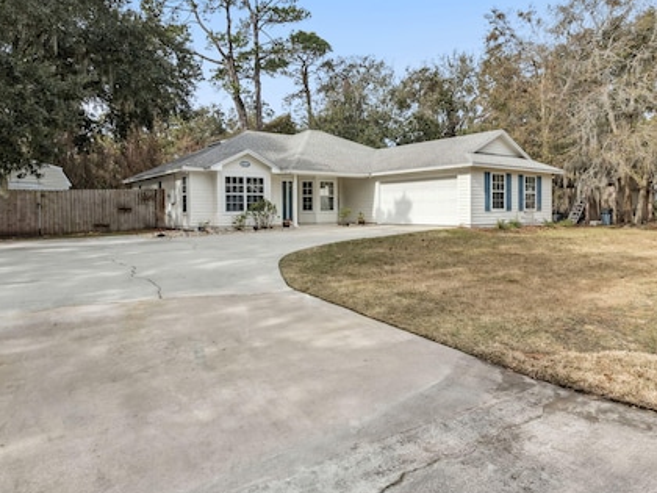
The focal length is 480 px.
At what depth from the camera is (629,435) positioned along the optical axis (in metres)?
2.72

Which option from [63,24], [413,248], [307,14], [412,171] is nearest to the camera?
[413,248]

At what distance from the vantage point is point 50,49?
54.4 feet

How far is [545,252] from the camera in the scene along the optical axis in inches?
418

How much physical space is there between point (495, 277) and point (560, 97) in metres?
16.7

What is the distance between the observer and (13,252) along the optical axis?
12.1m

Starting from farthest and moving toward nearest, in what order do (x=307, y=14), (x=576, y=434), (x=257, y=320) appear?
(x=307, y=14)
(x=257, y=320)
(x=576, y=434)

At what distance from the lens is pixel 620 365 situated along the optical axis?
3.72 m

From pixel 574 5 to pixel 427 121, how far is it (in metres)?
11.6

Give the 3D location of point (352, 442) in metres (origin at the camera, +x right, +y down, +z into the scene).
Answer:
(0.15, 1.08, 2.74)

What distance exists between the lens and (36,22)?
43.4 ft

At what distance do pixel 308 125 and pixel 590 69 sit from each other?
65.3 feet

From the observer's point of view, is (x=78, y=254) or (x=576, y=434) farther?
(x=78, y=254)

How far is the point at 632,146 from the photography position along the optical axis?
1686 centimetres

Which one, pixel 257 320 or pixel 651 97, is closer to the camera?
pixel 257 320

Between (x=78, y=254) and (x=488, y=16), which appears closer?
(x=78, y=254)

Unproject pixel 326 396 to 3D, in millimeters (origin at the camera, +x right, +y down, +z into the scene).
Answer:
(-3, 1017, 3348)

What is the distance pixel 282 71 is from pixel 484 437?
3325 cm

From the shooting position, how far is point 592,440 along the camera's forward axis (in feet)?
8.79

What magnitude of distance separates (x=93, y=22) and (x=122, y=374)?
16779 millimetres

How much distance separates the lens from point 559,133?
21.0 meters

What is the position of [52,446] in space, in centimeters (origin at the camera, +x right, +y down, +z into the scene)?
(-149, 108, 280)

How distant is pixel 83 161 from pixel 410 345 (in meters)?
28.1
